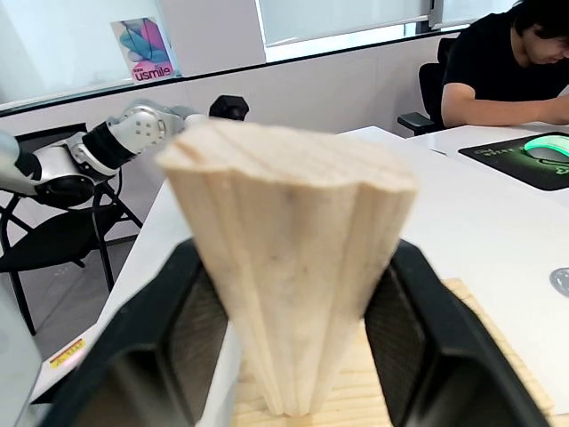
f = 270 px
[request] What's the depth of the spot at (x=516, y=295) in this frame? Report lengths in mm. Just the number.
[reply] 297
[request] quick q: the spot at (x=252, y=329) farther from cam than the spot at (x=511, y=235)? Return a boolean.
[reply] False
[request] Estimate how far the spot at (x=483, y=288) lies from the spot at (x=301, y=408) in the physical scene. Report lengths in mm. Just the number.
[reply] 279
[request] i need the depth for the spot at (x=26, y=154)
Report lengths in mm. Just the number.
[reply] 383
